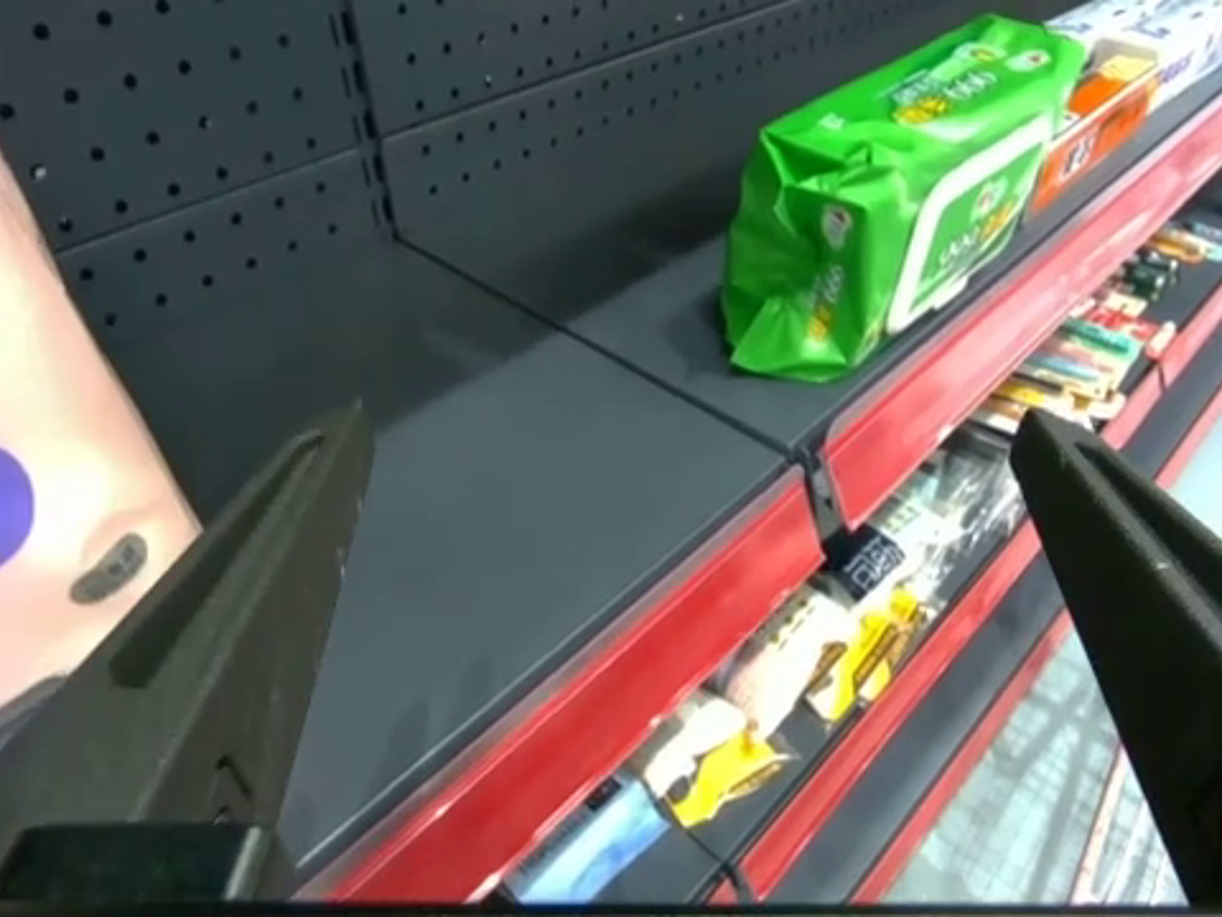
Operator: For the pink paper-roll pack at x=6, y=510 to reach the shelved tissue pack at x=894, y=169, which vertical direction in the image does it need to move?
Robot: Up
Operator: Seen in the photo, is the pink paper-roll pack at x=6, y=510 positioned left or right of the shelved tissue pack at x=894, y=169?
Robot: Left
